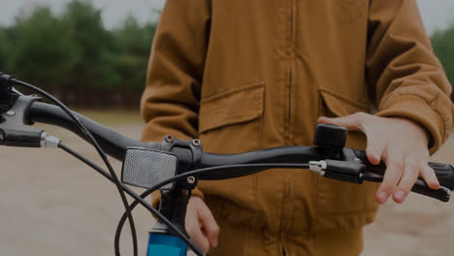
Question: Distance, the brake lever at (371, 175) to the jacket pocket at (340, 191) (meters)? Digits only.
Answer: 0.235

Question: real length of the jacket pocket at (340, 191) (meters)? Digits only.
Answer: 0.188

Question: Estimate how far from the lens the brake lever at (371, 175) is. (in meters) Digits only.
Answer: 0.658

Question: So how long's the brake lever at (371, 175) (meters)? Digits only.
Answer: 0.148

